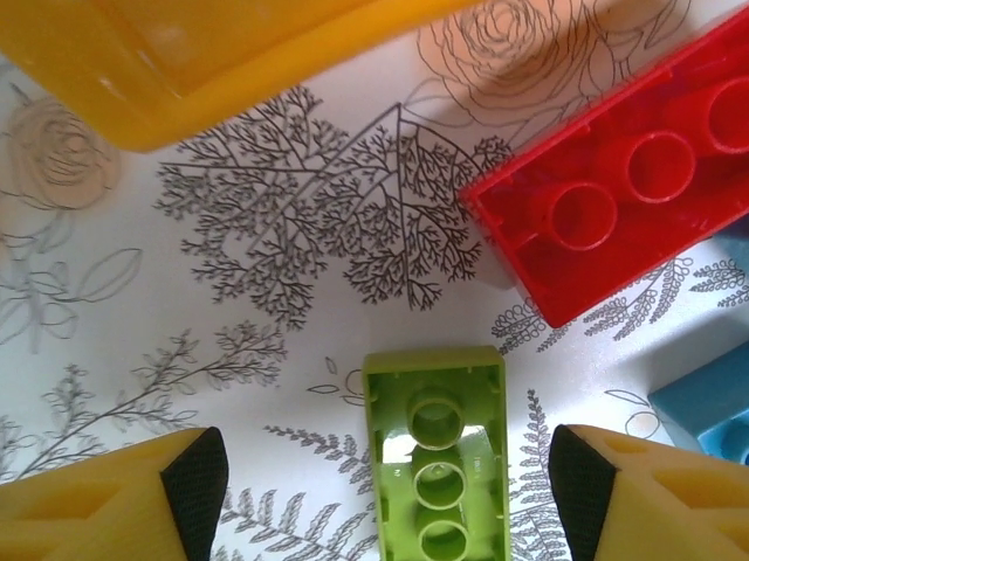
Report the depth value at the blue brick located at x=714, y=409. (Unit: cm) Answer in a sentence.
The photo places the blue brick located at x=714, y=409 at a depth of 9.8 cm.
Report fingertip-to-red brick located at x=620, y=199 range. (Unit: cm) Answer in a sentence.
The distance separating the red brick located at x=620, y=199 from the fingertips is 6.7 cm.
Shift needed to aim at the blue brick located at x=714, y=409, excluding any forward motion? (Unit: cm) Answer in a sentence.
The alignment correction needed for the blue brick located at x=714, y=409 in the tool frame is 7.1 cm to the right and 0.4 cm up.
